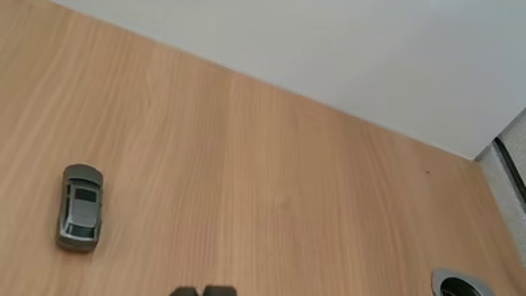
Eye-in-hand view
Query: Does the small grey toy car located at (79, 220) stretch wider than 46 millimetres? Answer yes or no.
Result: no
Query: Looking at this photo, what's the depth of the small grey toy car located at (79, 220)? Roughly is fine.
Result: 32 centimetres
